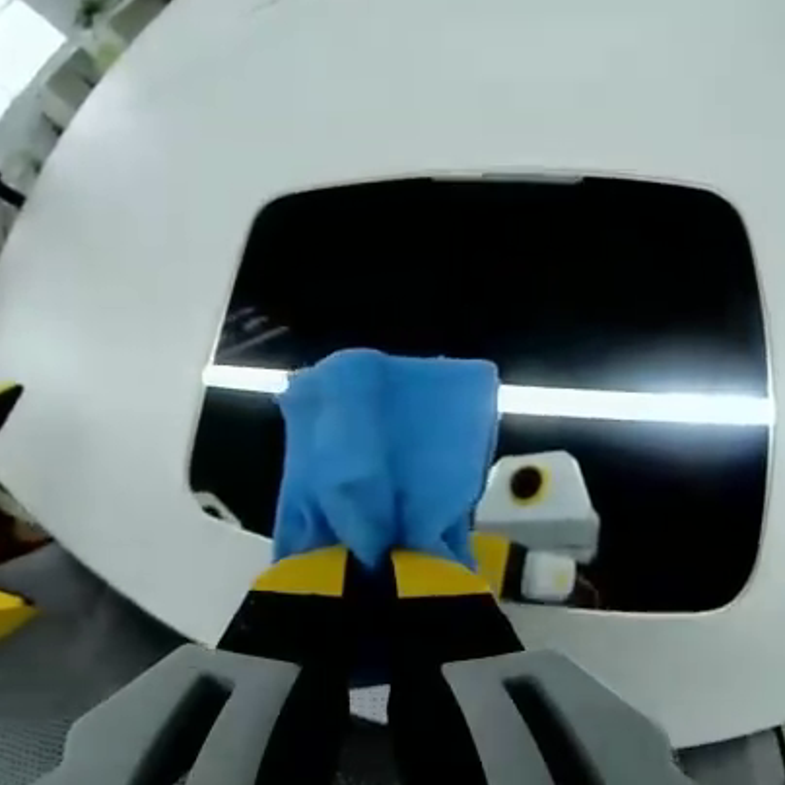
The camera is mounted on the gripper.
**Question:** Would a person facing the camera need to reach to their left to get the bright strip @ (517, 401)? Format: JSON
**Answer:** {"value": "yes"}

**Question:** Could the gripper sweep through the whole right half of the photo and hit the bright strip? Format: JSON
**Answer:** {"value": "yes"}

